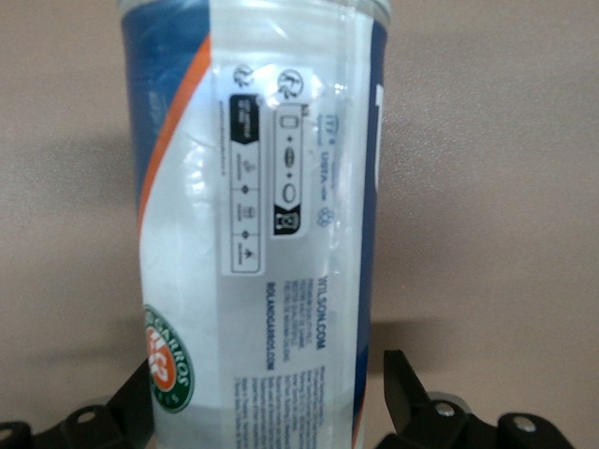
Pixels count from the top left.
Estimate how far from the lens the can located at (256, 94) is. 0.079 m
What vertical jog, in the tool frame, puts the fingertips in line with the can? Up: 0.098 m
